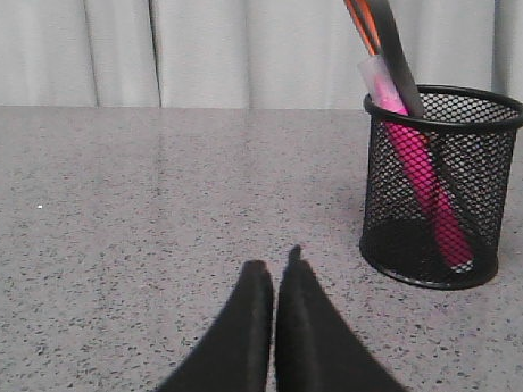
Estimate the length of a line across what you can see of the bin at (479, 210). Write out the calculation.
True size ≈ 12.4 cm
Opposite edges: (434, 287), (448, 86)
Size in pixels = √((448 - 434)² + (287 - 86)²) = 201 px
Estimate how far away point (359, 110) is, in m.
0.663
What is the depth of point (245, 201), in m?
0.413
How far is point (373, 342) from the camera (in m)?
0.266
